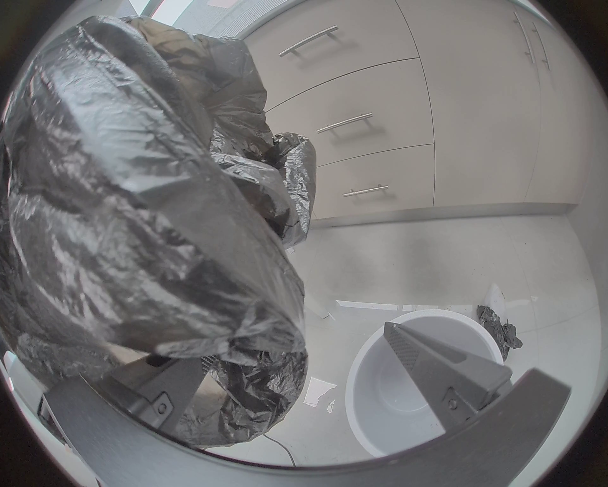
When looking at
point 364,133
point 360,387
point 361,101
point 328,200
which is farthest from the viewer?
point 328,200

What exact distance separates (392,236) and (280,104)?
1.971ft

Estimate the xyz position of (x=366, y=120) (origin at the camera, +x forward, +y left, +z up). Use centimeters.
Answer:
(35.0, -16.2, 31.9)

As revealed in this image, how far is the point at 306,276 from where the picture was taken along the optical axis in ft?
2.219

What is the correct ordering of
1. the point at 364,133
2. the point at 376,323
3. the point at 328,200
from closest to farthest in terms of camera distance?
the point at 364,133 < the point at 376,323 < the point at 328,200

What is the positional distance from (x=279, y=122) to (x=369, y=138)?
266 millimetres

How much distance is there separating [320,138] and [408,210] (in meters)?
0.424

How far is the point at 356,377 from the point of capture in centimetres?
18.9

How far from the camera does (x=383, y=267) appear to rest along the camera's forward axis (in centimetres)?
54.3

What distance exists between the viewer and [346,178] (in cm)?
51.1

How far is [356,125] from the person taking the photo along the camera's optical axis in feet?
1.210

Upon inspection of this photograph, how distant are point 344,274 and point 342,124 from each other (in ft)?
1.602

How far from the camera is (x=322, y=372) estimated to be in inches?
15.92

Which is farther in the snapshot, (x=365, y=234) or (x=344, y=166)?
(x=365, y=234)

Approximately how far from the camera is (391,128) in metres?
0.344

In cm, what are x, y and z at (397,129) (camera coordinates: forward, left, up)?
(34.0, -24.3, 29.7)

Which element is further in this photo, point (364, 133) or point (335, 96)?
point (364, 133)

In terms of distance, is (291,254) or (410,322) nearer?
(410,322)

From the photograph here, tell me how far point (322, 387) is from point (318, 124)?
740 millimetres

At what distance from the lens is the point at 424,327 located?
8.46 inches

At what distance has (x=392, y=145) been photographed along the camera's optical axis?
0.378m

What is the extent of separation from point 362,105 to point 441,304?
58.1cm

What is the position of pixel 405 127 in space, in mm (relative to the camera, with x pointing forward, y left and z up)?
(328, -262, 299)
